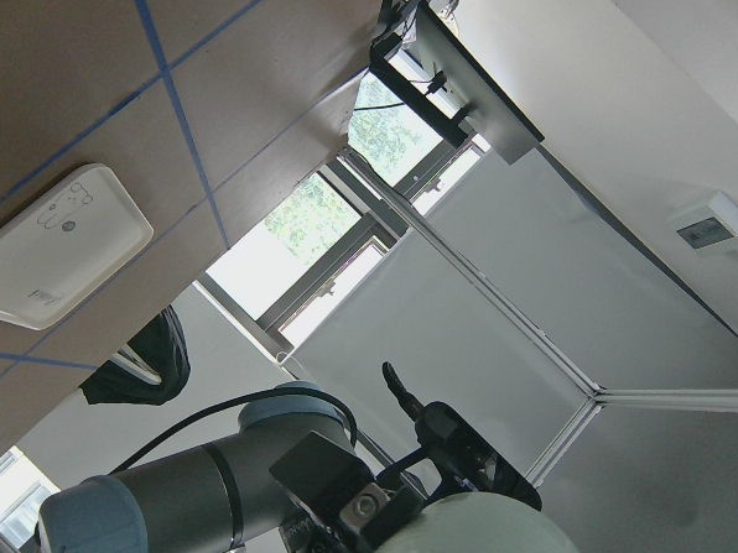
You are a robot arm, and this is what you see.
Depth ordering question: pixel 100,495 in front of pixel 180,204 relative to the camera?
a) No b) Yes
b)
So is pixel 736,29 further from the camera than 91 cm, would you say?
a) Yes b) No
a)
what is distance between pixel 100,495 and pixel 271,462
a) 12 cm b) 26 cm
a)
Does pixel 591,131 or pixel 271,462 sit farther from the camera?
a) pixel 591,131 b) pixel 271,462
a)
